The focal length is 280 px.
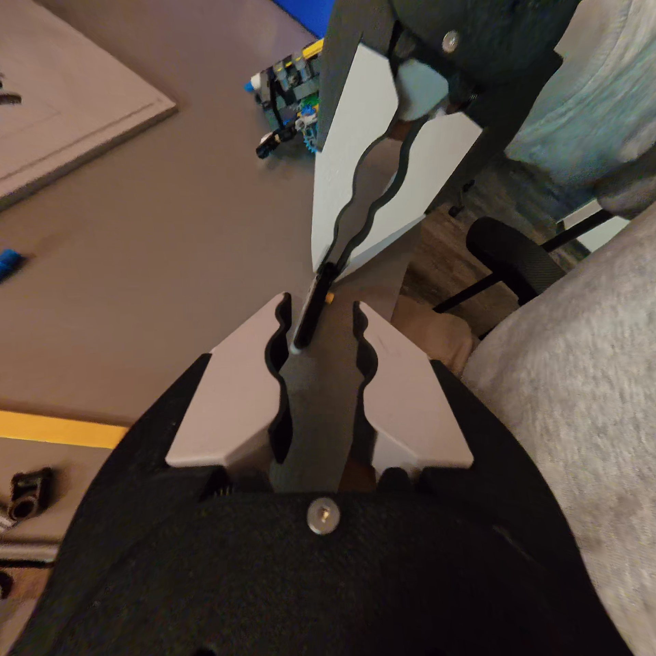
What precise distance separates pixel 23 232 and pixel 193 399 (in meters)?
0.128

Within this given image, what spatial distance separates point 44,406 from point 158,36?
0.894ft

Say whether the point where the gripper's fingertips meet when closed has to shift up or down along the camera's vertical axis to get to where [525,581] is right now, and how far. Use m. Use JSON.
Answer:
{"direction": "down", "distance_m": 0.054}

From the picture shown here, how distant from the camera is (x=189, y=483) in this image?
58 mm

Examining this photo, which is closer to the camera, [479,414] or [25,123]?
[479,414]

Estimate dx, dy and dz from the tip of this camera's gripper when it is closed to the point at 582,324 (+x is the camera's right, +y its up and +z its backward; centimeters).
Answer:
(15.1, -1.3, -1.0)

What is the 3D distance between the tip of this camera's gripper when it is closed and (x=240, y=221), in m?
0.083

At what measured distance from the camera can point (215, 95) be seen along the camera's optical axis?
21.3 cm

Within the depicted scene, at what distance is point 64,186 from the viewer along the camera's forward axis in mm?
140

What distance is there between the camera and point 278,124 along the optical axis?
20.3 cm

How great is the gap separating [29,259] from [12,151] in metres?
0.058

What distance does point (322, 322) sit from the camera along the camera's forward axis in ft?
0.584

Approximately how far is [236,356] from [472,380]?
19.6cm

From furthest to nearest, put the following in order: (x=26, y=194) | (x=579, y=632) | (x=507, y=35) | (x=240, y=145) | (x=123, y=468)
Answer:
1. (x=240, y=145)
2. (x=26, y=194)
3. (x=507, y=35)
4. (x=123, y=468)
5. (x=579, y=632)

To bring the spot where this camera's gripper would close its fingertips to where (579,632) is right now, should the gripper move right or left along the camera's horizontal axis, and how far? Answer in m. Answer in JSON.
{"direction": "right", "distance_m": 0.036}

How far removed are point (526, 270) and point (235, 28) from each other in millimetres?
386

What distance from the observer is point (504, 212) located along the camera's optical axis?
2158 mm

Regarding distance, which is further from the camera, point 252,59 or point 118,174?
point 252,59

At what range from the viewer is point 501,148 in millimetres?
126

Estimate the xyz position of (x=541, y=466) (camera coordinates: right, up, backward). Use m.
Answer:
(0.108, -0.070, -0.139)

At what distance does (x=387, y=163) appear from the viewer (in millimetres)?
286

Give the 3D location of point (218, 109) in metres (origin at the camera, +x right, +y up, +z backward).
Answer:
(-0.083, 0.165, -0.209)

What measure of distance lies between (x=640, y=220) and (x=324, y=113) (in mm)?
216

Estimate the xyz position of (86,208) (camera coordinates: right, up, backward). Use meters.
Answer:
(-0.124, 0.061, -0.141)

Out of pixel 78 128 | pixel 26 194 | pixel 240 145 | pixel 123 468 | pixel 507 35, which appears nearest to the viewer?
pixel 123 468

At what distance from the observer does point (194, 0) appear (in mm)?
246

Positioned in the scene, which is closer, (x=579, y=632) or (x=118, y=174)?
(x=579, y=632)
